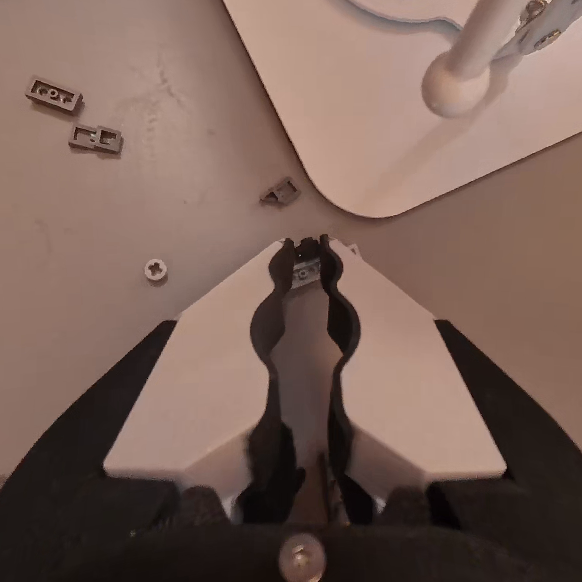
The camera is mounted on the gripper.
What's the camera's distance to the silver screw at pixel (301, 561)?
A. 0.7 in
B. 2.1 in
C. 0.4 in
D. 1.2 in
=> B. 2.1 in
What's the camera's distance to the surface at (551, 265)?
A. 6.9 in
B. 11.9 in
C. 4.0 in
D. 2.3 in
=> A. 6.9 in
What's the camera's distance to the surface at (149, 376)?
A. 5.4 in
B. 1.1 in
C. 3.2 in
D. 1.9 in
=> C. 3.2 in
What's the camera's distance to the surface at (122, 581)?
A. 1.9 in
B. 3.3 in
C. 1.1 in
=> A. 1.9 in
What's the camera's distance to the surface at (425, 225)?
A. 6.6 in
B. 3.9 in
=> A. 6.6 in
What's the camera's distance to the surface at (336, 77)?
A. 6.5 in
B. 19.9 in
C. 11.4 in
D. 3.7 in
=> A. 6.5 in
